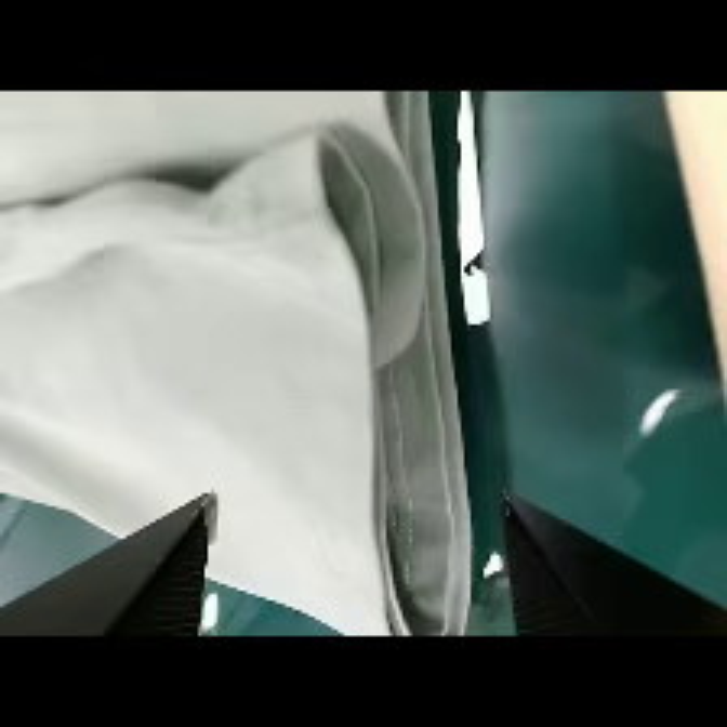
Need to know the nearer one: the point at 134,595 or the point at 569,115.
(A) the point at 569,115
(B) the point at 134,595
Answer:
B
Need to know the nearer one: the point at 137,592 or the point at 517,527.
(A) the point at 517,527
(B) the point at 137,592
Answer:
B
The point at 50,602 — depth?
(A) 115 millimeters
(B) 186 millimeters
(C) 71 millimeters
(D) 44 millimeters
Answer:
A
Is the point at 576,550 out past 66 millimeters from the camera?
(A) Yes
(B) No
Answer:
A
